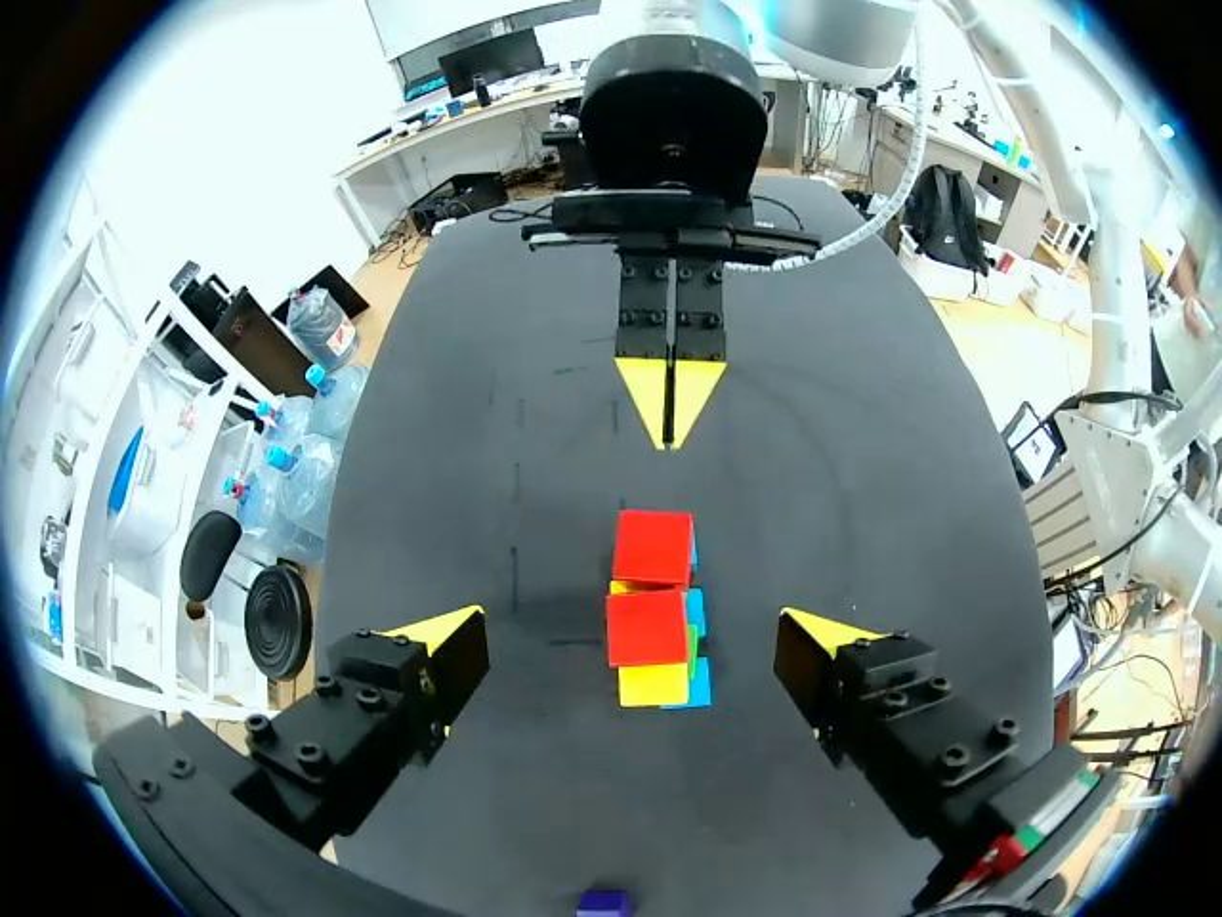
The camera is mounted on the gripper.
Depth estimate for the slightly red cube seen at <646, 621>, please. I need it in inches. 5.9 inches
From this photo, how wide is the slightly red cube seen at <646, 621>? I need it in inches. 1.2 inches
